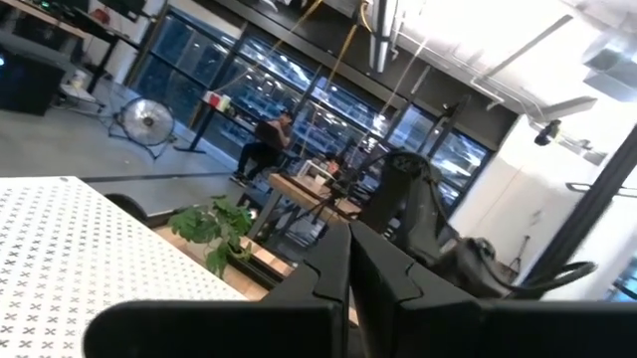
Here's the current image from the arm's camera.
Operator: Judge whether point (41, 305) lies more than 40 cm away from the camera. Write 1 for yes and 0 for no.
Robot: 0
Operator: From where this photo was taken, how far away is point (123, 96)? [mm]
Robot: 3862 mm.
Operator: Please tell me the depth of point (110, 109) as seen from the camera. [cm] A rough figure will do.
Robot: 368 cm.
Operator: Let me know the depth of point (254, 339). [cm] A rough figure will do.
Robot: 4 cm.
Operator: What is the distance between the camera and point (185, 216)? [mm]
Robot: 622 mm.
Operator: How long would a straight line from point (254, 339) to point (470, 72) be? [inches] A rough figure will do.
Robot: 148 in.
